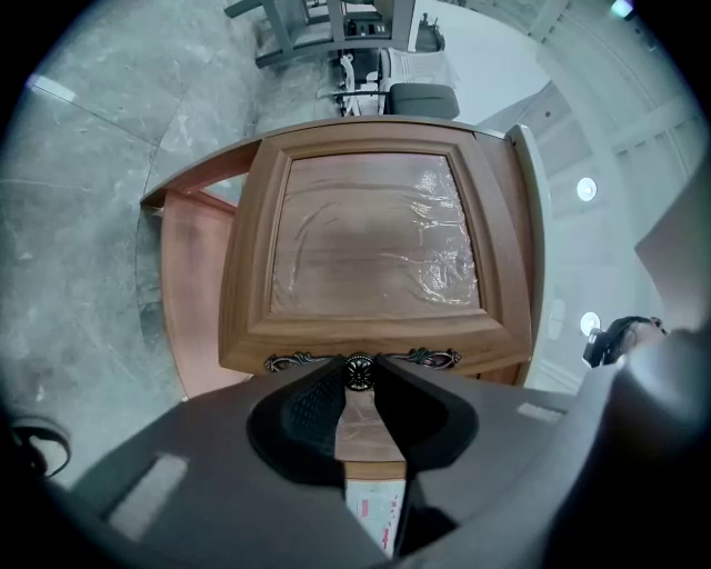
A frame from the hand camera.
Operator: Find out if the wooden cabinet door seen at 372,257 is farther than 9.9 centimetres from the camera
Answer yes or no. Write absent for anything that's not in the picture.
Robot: yes
